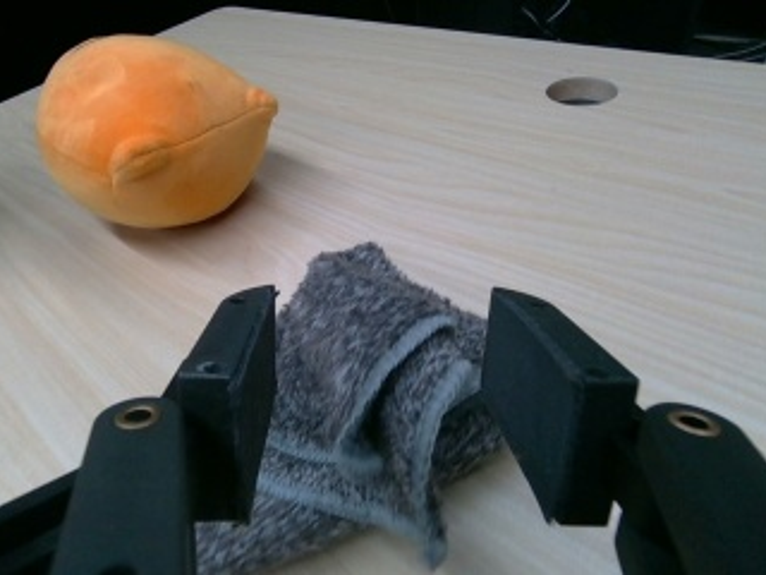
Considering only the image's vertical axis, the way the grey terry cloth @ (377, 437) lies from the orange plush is down.
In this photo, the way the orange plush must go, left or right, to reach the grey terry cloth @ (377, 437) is right.
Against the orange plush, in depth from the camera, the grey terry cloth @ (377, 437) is closer.
